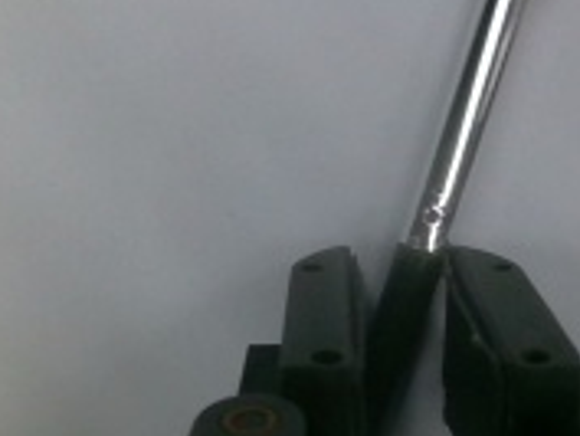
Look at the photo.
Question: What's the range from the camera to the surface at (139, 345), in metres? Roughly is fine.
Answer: 0.11 metres

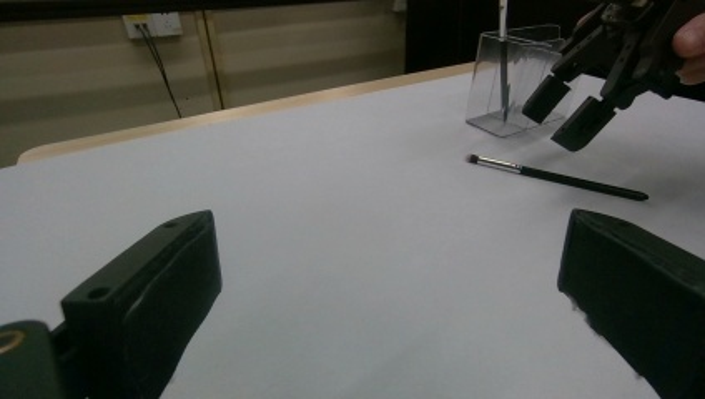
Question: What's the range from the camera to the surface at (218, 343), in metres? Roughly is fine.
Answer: 0.19 metres

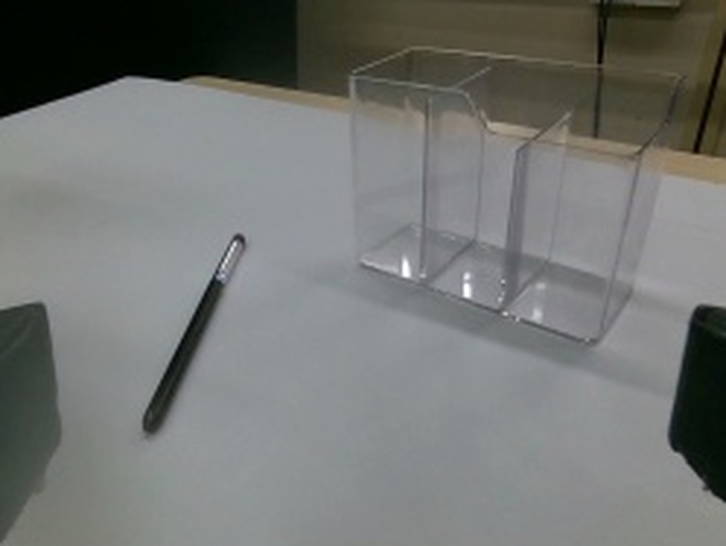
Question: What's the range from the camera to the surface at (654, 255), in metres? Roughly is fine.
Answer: 0.34 metres

